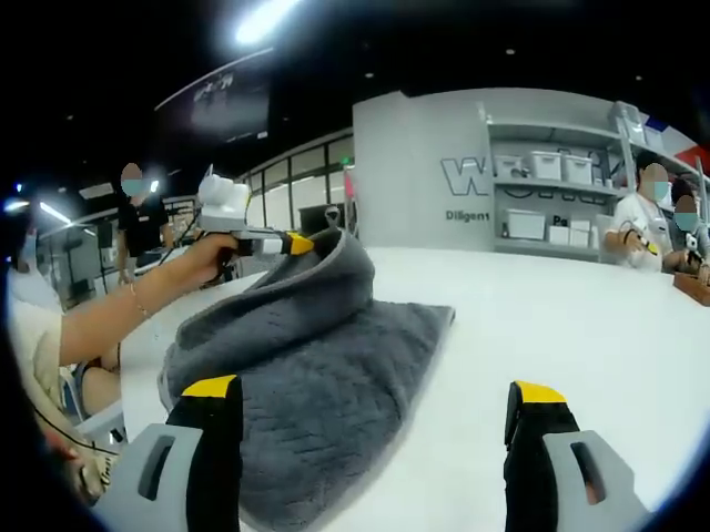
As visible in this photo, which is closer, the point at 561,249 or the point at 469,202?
the point at 561,249

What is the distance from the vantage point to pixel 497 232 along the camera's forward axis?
7.232 feet

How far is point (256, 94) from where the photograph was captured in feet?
1.538

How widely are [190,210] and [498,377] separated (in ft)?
21.481

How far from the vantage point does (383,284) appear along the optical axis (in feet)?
1.871

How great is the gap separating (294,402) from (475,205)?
2.688 meters

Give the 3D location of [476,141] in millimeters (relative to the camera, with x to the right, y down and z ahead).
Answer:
(1248, -1553, 2147)

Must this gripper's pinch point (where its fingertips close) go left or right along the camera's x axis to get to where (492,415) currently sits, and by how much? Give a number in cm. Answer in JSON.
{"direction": "right", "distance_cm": 9.5}

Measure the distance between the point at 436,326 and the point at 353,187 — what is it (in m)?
2.739

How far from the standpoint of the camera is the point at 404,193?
266.9cm

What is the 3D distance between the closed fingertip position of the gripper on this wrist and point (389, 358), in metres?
0.131

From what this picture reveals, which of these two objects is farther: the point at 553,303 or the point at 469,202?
the point at 469,202

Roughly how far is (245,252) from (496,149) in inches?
107.26

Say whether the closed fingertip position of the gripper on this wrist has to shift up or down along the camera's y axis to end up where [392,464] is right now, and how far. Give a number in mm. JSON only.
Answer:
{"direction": "down", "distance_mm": 75}

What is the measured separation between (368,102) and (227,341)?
10.846 ft

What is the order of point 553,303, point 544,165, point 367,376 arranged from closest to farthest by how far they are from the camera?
point 367,376 → point 553,303 → point 544,165

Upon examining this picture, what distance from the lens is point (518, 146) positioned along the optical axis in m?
1.873

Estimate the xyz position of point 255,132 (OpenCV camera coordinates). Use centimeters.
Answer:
(-31.1, -40.2, 50.6)

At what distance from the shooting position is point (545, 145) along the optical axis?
1699 millimetres

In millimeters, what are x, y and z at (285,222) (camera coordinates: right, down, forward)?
(-1694, -1126, 4549)

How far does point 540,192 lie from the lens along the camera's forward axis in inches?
75.09

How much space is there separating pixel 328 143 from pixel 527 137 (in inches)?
124.48

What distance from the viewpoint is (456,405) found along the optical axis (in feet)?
0.575

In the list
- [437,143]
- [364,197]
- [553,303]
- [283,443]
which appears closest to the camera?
[283,443]

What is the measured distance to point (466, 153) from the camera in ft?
7.384

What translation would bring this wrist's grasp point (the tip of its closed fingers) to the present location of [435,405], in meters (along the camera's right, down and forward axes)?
(0.049, 0.059, 0.052)

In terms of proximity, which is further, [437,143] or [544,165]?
[437,143]
